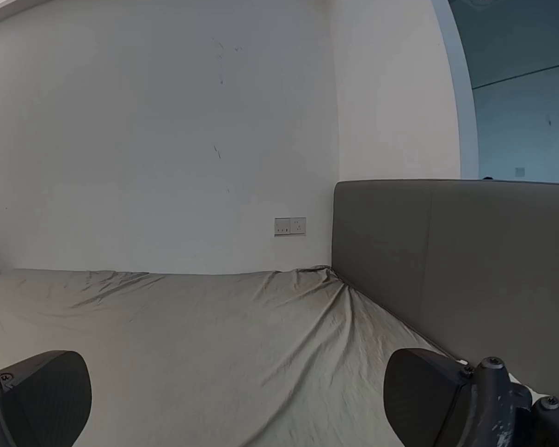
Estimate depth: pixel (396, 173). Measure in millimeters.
That's 990 mm.
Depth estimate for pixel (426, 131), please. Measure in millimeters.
799 mm.
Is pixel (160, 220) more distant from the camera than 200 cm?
no
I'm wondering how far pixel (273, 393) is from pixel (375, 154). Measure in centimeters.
Looks like 101.2 cm.
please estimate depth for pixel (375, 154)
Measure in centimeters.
Somewhere near 111.5 cm.
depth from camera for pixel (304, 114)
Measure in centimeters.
Roughly 138.0 cm from the viewpoint.
